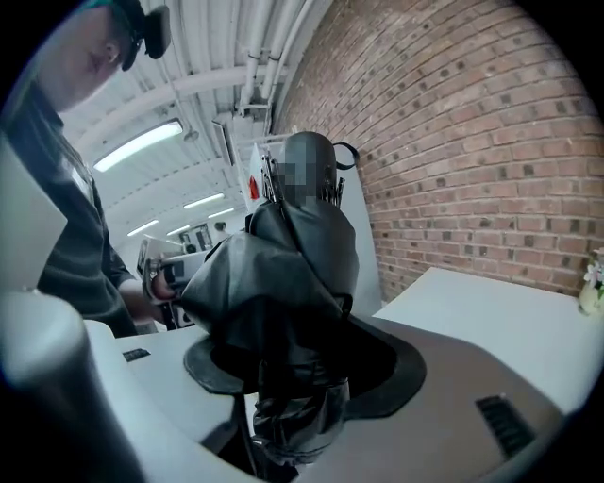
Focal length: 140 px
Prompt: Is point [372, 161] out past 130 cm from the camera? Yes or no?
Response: No.

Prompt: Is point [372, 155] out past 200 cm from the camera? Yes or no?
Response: No.

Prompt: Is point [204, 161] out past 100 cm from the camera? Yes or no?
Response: Yes.

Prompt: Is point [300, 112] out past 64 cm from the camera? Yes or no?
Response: Yes.

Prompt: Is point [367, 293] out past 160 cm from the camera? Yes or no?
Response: No.

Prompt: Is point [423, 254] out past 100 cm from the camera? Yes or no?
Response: No.

